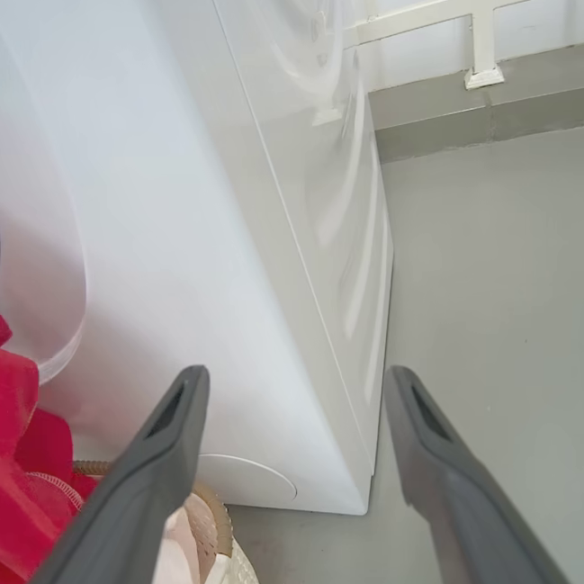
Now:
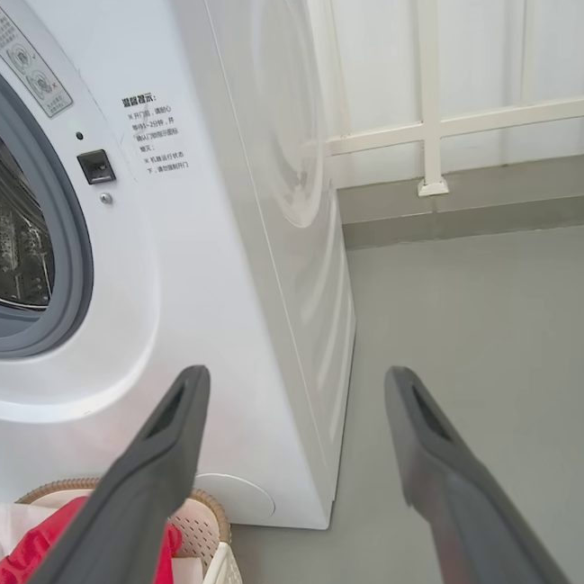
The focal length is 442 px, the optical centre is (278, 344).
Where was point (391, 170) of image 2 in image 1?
[431, 63]
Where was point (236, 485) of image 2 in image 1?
[242, 467]
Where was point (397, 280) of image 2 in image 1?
[441, 194]
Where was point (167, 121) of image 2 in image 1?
out of view
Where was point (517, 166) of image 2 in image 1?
out of view
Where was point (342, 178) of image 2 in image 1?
[371, 77]
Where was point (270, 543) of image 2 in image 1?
[295, 527]
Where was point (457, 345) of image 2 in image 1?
[524, 271]
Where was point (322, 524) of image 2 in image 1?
[358, 508]
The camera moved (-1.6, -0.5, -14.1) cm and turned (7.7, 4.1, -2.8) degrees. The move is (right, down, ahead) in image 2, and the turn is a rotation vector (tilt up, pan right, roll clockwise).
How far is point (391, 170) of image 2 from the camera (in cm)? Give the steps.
Same point in image 1: (431, 63)
Lens distortion: too large to triangulate
Estimated depth ≈ 126.6 cm
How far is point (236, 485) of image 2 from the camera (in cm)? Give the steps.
Same point in image 1: (242, 467)
Lens distortion: small
Corrected for the turn = (242, 467) rotated by (-7.7, -4.1, 2.8) degrees = (199, 533)
Shift in y = 533 - 485 = 48 px
Pixels from centre = 533 - 344 = 189 px
Depth = (focal length · move down - pixels from centre · move ahead) / shift = (442 · (-0.5) - 189 · (-14.1)) / 48 = (-221 - (-2664.9)) / 48 = 2443.9 / 48 = 50.9 cm
